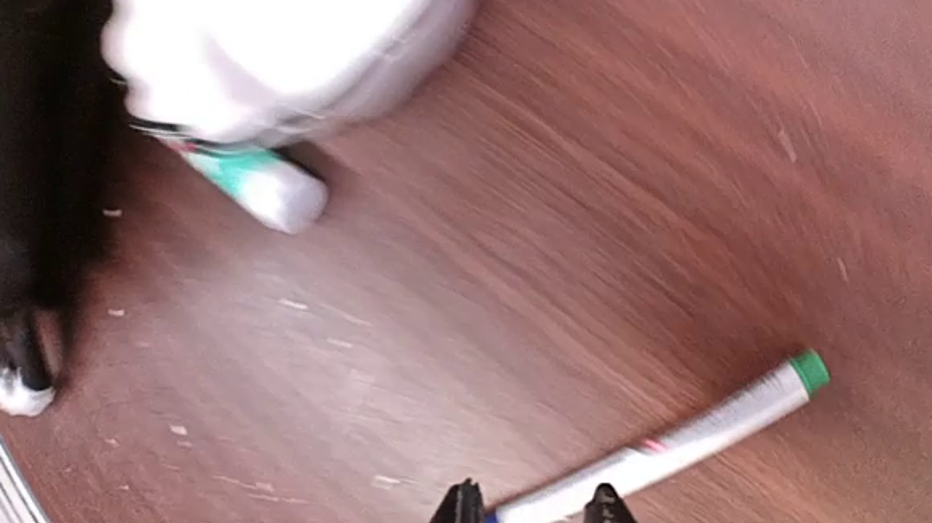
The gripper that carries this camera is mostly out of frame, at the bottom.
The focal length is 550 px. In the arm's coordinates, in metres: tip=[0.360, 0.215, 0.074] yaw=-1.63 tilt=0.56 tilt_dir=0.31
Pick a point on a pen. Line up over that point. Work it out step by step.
Pen: pixel (676, 436)
Where the gripper would land: (576, 424)
Gap right in the picture ≈ 0.028 m
Gap up in the picture ≈ -0.001 m
Picture right, in the arm's axes = (cos(yaw), sin(yaw)) = (cos(-1.63), sin(-1.63)) = (-0.059, -0.998)
Picture up, in the arm's axes = (-sin(yaw), cos(yaw)) = (0.998, -0.059)
Move = gap right × picture right + gap up × picture up = 0.028 × (-0.059, -0.998) + (-0.001) × (0.998, -0.059) = (-0.003, -0.028) m
Goal = tip + move = (0.360, 0.215) + (-0.003, -0.028) = (0.357, 0.187) m
Distance to move = √((-0.003)² + (-0.028)²) = 0.028 m
Lined up before the move (within 0.02 m)? 0.028 ≥ 0.02, so no
